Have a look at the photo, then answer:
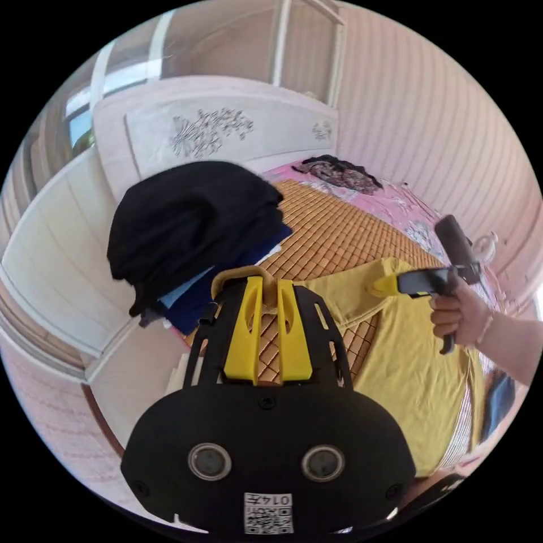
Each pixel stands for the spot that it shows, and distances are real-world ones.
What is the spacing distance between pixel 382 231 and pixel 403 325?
0.465 m

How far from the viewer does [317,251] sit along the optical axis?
50.0 cm

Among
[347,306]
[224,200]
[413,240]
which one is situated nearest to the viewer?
[224,200]

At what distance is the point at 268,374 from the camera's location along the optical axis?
11.29 inches

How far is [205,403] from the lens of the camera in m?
0.043

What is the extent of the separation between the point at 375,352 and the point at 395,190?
1.508 metres

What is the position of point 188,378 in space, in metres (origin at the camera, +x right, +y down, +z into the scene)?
(-0.038, 0.045, 0.055)

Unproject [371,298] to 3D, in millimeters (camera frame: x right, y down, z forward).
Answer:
(260, 58, 380)

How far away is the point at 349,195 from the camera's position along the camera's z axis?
82.4cm

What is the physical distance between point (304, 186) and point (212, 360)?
0.961m

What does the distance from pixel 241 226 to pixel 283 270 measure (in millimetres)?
203

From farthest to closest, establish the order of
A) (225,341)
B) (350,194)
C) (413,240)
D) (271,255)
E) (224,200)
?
(350,194), (413,240), (271,255), (224,200), (225,341)

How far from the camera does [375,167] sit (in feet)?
4.313

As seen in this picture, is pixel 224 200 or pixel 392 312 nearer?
pixel 224 200

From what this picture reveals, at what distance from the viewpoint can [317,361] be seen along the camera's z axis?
2.54 inches

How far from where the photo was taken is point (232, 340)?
0.072 m

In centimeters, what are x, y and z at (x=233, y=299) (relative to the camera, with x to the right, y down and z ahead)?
(-2.6, 1.4, 9.6)

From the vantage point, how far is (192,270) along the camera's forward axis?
0.874 ft

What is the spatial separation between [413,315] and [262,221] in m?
0.498

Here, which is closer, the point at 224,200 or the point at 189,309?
the point at 224,200

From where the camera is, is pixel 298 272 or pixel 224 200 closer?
pixel 224 200

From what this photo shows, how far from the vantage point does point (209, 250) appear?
0.266 meters

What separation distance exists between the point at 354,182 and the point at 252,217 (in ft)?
3.323
